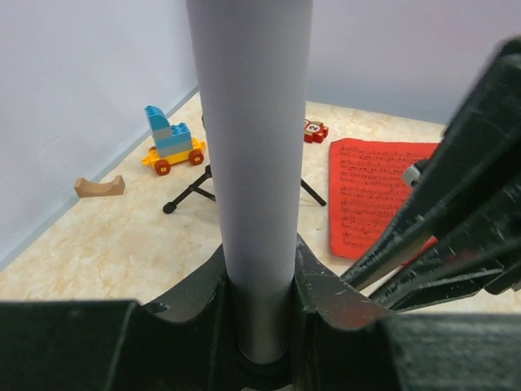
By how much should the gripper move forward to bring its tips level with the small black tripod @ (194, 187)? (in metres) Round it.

0.29 metres more.

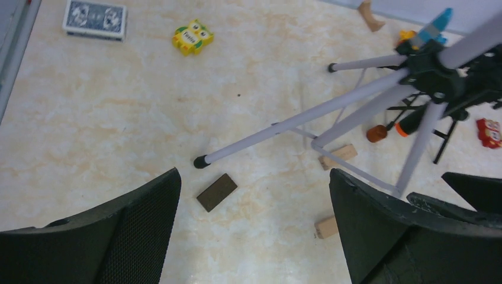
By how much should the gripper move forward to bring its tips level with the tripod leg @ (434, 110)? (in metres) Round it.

0.10 metres more.

